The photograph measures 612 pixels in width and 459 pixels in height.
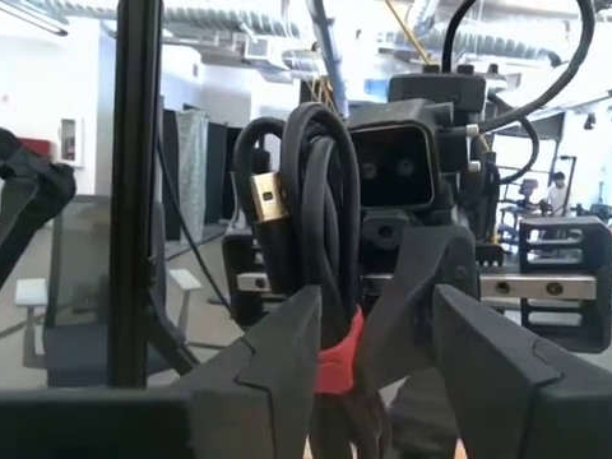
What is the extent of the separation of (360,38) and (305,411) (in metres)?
5.329

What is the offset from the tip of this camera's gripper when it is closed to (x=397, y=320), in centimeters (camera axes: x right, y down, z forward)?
(1.1, 1.2, 3.0)

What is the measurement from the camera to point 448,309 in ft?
0.295

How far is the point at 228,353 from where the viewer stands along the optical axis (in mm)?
67

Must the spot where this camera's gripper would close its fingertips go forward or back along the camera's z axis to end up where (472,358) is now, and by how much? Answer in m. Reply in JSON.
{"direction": "back", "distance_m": 0.030}

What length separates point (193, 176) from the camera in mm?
5307

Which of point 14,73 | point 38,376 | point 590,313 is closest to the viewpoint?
point 590,313

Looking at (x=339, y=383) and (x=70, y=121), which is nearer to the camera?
(x=339, y=383)

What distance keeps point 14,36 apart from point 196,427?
641.9 centimetres

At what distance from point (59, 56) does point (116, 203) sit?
18.914 ft

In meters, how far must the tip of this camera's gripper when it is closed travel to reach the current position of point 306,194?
0.037

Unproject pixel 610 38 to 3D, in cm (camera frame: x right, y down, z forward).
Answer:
(317.5, -199.3, 403.3)

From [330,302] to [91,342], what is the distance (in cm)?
194.5

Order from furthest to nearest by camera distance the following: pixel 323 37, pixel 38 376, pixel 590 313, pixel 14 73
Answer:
1. pixel 14 73
2. pixel 323 37
3. pixel 38 376
4. pixel 590 313

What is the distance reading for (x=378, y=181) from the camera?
0.651ft

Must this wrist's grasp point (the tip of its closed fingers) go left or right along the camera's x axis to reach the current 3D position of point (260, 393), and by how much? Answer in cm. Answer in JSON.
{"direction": "left", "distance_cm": 2.6}

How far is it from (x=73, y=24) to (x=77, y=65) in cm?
46.3

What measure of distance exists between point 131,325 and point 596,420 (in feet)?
1.641

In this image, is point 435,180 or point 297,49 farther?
point 297,49

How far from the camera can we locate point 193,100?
5.493 meters

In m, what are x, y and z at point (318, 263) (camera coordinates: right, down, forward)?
(0.004, 0.010, 0.121)

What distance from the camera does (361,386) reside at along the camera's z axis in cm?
12.7

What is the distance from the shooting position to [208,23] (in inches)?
192.84

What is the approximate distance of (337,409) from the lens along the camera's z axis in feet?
0.440

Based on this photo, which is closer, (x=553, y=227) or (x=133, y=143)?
(x=553, y=227)

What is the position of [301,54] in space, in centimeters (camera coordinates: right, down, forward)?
(-4.5, -220.9, 523.0)

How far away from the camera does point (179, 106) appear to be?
5.479m
